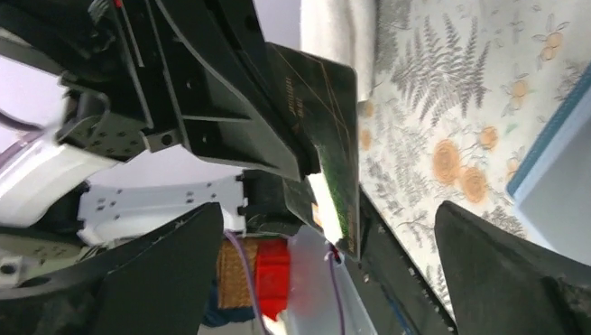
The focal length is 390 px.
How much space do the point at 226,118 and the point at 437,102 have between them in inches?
8.82

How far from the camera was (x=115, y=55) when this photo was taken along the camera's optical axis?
0.899 ft

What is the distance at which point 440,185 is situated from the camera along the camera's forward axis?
0.341 meters

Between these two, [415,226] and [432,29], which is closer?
[432,29]

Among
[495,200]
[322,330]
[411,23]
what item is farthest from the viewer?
[322,330]

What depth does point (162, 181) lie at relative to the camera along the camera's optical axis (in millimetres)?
823

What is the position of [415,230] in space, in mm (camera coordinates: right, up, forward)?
(121, -63, 384)

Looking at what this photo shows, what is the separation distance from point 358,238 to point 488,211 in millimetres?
167

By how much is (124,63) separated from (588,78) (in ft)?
0.958

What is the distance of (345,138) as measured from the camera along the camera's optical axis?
14.3 centimetres

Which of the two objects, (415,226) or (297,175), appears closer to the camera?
(297,175)

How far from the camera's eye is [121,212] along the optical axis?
19.02 inches

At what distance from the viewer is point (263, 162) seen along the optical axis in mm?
188

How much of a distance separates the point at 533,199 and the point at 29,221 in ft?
1.545

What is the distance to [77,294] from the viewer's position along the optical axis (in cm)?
6.8

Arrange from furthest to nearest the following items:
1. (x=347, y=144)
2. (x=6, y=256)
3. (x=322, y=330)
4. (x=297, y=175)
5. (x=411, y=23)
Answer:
(x=322, y=330)
(x=6, y=256)
(x=411, y=23)
(x=297, y=175)
(x=347, y=144)

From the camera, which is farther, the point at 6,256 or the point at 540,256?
the point at 6,256

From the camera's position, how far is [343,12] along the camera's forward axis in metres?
0.460

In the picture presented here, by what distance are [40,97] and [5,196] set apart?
384 millimetres

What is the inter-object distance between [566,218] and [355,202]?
13.0 centimetres

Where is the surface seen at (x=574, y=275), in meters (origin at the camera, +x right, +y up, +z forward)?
(0.053, -0.021, 0.070)

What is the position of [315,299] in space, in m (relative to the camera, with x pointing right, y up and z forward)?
(0.039, -0.250, 0.746)

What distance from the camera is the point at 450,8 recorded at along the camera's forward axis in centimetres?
32.0
